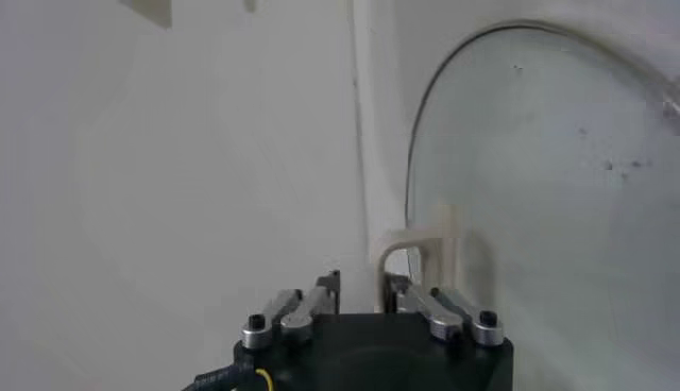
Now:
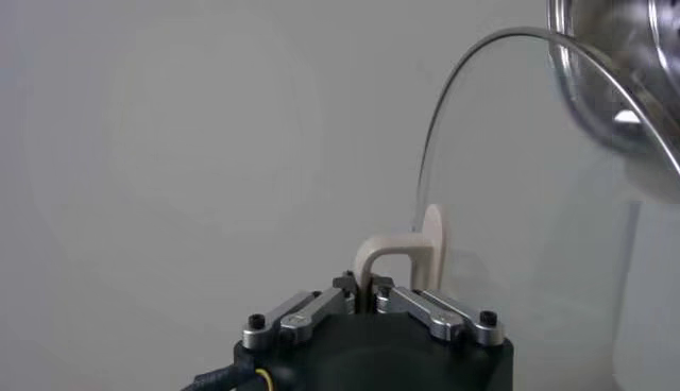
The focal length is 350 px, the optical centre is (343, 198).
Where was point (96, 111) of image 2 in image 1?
out of view
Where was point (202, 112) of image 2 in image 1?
out of view
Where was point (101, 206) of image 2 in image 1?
out of view
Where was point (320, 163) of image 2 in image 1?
[27, 119]
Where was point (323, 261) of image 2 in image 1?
[56, 238]
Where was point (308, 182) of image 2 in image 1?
[16, 143]
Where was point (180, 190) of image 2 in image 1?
out of view
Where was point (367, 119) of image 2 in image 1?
[76, 66]
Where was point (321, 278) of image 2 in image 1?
[58, 259]
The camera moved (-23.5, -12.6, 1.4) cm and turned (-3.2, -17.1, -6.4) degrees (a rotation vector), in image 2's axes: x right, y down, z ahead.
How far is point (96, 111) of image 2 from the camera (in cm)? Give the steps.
In image 1: out of view, so can't triangulate
Depth: about 61.6 cm
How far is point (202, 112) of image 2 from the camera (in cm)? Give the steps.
In image 1: out of view, so can't triangulate
Depth: about 59.8 cm
